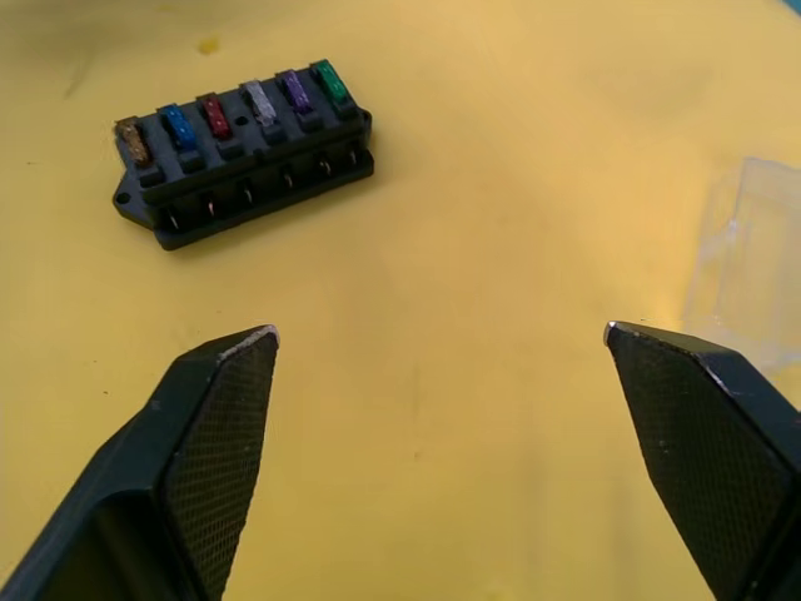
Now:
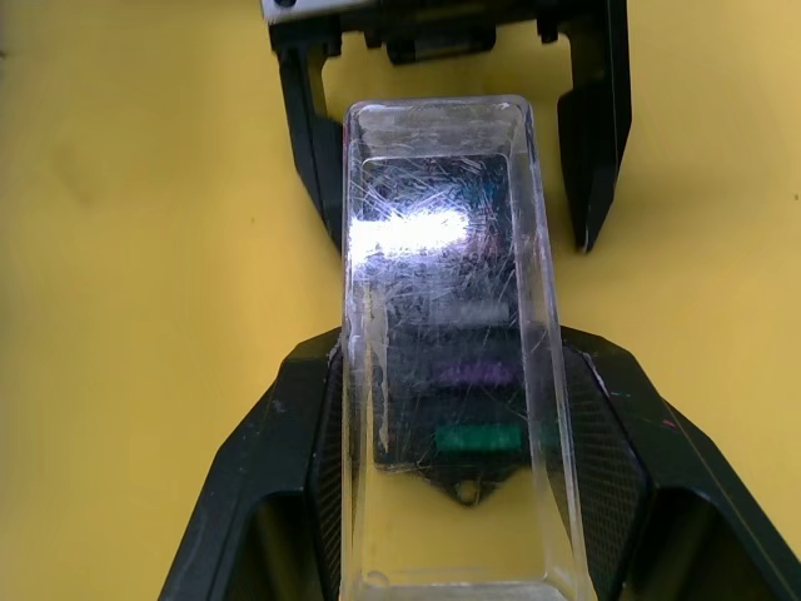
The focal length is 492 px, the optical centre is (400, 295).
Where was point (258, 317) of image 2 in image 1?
[44, 220]
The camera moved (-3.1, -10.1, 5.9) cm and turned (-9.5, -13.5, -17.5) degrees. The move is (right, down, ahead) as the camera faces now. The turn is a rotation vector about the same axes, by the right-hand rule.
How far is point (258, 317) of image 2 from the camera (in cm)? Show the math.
Same point in image 1: (44, 220)
Lens distortion: small
Without the rotation = (44, 220) rotated by (9.5, 13.5, 17.5) degrees = (229, 68)
Shift in y = 68 - 317 = -249 px
Pixels from centre = 68 - 295 = -227 px
Depth = (focal length × move down - pixels from centre × move ahead) / shift = (492 × (-10.1) - (-227) × 5.9) / (-249) = (-4969.2 - (-1339.3)) / (-249) = -3629.9 / (-249) = 14.6 cm
